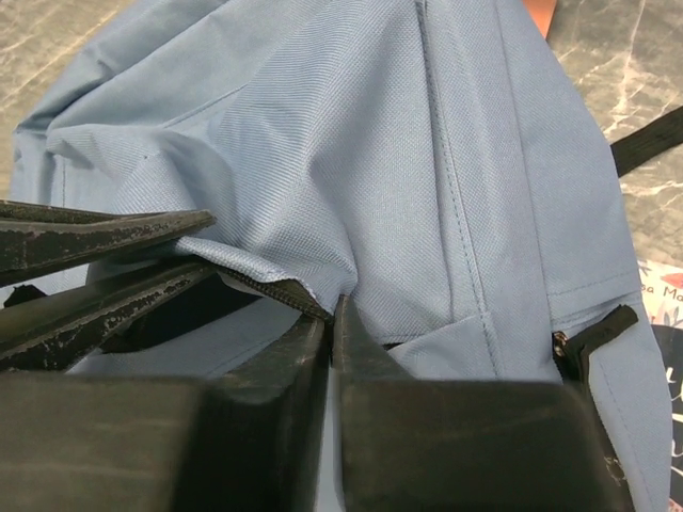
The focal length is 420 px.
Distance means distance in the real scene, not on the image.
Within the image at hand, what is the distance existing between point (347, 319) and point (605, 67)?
1.130 ft

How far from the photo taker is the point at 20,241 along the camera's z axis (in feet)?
0.304

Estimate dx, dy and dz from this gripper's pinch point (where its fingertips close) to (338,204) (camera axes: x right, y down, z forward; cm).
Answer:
(0.1, -3.7, 1.1)

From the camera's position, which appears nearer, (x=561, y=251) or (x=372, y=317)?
(x=372, y=317)

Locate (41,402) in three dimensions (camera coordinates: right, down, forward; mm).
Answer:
(-24, 12, 33)

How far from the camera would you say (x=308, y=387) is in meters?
0.072

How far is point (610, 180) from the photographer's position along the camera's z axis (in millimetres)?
198

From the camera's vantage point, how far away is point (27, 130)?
0.264 m

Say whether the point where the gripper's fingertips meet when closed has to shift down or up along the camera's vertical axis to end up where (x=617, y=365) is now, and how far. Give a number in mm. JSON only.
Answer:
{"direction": "down", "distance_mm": 39}

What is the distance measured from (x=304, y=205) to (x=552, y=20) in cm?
32.8

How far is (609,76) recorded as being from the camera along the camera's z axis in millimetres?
332

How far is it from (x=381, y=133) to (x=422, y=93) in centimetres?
2.3

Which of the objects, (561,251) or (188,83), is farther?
(188,83)

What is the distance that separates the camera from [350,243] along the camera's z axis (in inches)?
6.39

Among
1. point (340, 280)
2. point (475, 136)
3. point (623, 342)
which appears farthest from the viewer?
point (623, 342)

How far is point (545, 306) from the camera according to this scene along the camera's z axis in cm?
18.5

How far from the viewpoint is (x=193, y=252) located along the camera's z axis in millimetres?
127

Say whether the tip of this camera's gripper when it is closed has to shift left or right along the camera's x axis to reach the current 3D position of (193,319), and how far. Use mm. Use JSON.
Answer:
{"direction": "left", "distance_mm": 64}

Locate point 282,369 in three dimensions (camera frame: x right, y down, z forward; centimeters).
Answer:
(-1.3, 2.3, 8.3)

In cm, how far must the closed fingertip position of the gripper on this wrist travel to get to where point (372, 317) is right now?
2.1

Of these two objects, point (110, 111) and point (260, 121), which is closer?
point (260, 121)

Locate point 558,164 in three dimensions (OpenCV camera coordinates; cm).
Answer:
(9.5, -4.0, 19.0)

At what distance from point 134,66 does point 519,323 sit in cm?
25.3

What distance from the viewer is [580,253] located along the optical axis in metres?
0.196

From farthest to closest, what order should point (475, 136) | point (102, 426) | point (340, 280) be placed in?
1. point (475, 136)
2. point (340, 280)
3. point (102, 426)

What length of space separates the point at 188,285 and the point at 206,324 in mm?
65

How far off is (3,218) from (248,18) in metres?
0.166
